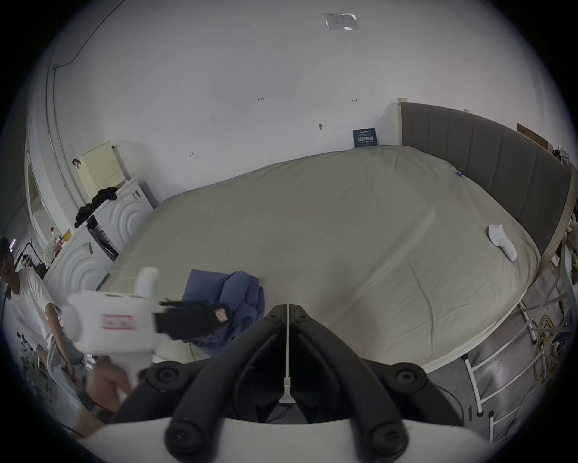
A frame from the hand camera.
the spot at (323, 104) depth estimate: 91 cm
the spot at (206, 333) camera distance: 18 cm
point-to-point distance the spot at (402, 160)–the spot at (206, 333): 99 cm
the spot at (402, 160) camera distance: 70 cm
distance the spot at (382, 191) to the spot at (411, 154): 49 cm
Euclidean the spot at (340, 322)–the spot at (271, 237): 31 cm
